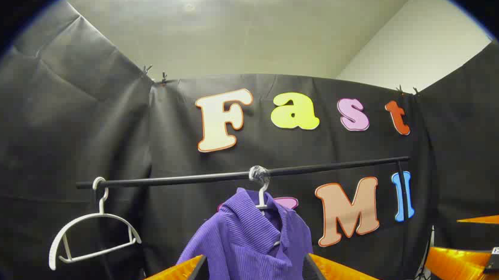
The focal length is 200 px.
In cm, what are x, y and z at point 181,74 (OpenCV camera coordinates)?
(-88.9, -102.1, 231.8)

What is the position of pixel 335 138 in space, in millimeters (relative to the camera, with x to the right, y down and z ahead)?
(395, -18, 827)

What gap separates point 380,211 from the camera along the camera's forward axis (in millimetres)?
669

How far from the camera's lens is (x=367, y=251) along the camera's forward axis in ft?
1.967

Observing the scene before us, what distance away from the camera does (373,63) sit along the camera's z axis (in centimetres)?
166.0

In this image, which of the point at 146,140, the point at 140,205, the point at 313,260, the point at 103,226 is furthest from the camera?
the point at 146,140

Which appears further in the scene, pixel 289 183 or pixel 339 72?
pixel 339 72

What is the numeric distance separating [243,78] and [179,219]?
0.837 m

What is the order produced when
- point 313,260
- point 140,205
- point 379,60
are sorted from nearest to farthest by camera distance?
1. point 313,260
2. point 140,205
3. point 379,60

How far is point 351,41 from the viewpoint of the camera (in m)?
1.736

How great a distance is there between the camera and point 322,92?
965 millimetres

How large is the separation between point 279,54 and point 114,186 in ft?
7.495

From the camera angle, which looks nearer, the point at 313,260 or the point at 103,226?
the point at 313,260

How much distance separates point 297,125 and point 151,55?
6.818 ft

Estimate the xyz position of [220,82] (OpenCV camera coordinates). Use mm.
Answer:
(-154, -356, 991)

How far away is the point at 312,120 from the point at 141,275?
1.072m

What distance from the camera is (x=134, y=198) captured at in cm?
58.2

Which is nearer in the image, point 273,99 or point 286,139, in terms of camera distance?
point 286,139

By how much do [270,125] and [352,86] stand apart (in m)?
0.645

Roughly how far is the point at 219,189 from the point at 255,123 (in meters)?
0.362

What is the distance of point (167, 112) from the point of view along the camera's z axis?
0.885 meters

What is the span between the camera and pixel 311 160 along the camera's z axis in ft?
2.528

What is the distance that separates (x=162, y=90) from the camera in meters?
0.967
